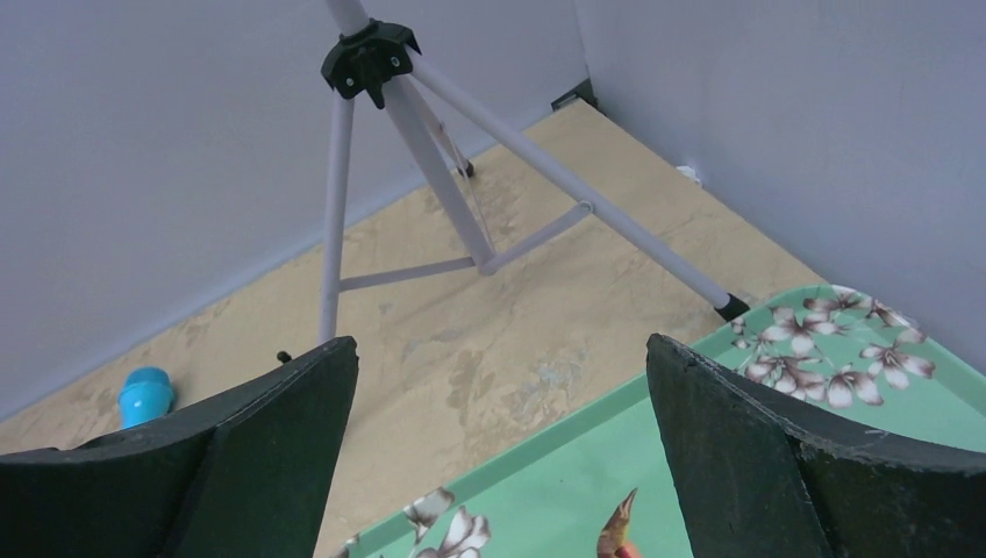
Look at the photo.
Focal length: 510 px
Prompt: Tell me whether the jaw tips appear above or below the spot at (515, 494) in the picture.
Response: Above

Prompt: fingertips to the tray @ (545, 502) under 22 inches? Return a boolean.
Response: True

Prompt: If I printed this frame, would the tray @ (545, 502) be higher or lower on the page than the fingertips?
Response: Lower

